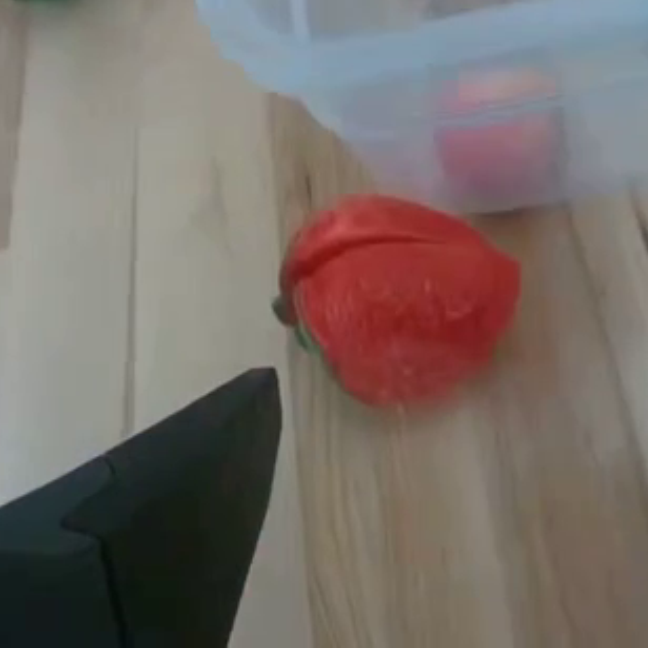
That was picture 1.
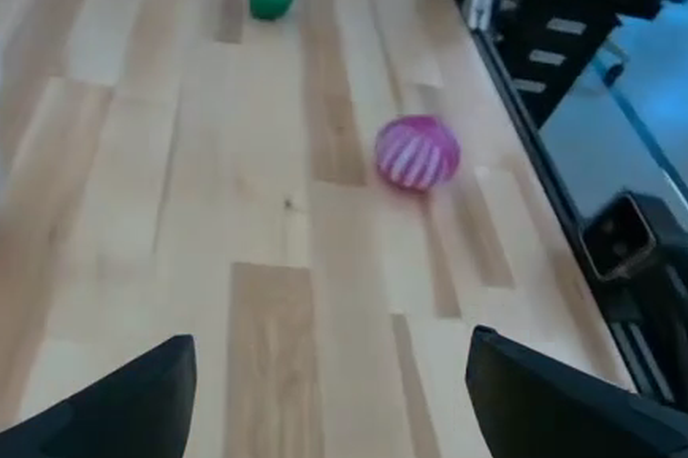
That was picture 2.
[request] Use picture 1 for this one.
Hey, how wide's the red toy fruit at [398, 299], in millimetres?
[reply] 48 millimeters
